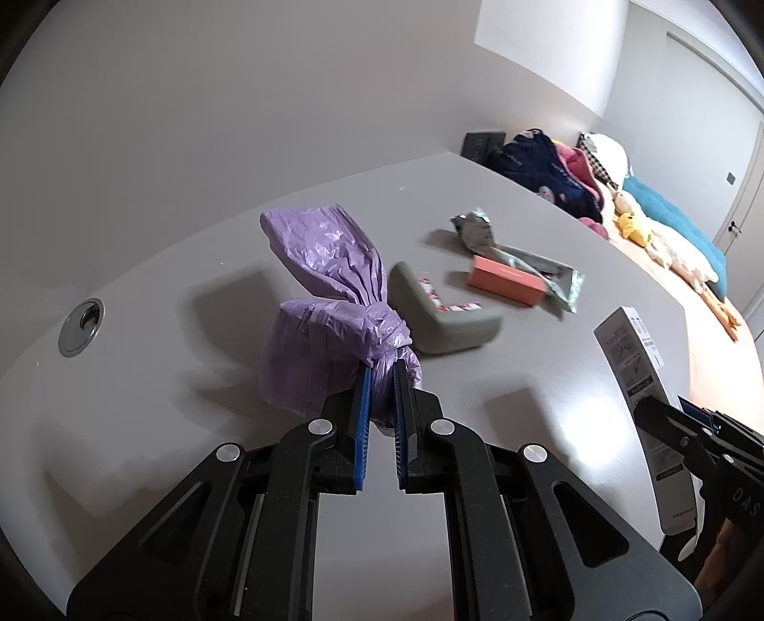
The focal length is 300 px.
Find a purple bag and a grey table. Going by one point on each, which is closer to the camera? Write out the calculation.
Purple bag: at (330, 306), depth ≈ 11.2 cm
Grey table: at (549, 382), depth ≈ 18.4 cm
Depths: 11.2 < 18.4
Answer: purple bag
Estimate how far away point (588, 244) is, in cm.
32.9
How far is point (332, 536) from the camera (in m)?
0.11
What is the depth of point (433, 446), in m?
0.07
